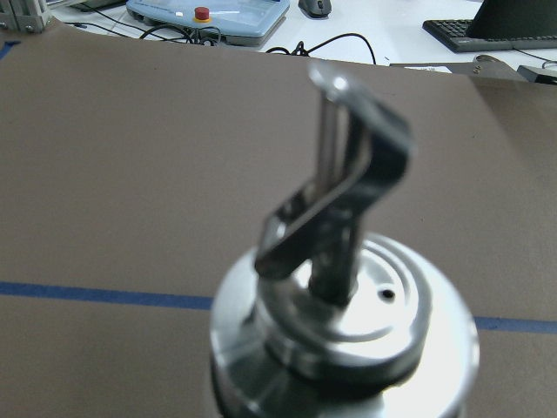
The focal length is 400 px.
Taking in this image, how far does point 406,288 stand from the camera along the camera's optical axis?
0.496 ft

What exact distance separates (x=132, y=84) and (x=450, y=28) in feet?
2.552

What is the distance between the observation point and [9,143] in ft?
1.241

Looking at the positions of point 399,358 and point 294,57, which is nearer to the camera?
point 399,358

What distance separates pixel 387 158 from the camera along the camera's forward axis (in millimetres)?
116

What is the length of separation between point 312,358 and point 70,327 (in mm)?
195

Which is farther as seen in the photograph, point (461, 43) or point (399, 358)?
point (461, 43)

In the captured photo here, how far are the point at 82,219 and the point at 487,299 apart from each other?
32.7 centimetres

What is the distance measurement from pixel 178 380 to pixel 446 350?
0.167 metres

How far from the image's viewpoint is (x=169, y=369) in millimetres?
250

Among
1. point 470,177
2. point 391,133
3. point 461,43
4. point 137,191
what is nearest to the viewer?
point 391,133

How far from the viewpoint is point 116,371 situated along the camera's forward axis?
0.806 feet

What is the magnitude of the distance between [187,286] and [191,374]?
0.065 metres

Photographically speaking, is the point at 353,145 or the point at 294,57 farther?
the point at 294,57

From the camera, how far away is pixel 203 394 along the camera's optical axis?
242 mm

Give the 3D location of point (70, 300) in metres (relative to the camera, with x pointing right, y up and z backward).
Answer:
(-0.142, -0.064, -0.275)

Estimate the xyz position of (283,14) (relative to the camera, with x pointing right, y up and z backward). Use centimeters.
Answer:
(0.8, 42.0, -87.6)

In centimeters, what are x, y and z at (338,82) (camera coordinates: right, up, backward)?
(1.8, 3.9, -12.4)

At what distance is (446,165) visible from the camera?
16.82 inches

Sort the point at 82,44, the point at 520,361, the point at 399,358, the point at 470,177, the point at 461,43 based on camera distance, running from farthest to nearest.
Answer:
1. the point at 461,43
2. the point at 82,44
3. the point at 470,177
4. the point at 520,361
5. the point at 399,358

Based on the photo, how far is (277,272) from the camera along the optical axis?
0.472 ft

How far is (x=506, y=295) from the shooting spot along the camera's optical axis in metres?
0.317

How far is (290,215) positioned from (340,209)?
0.023 m
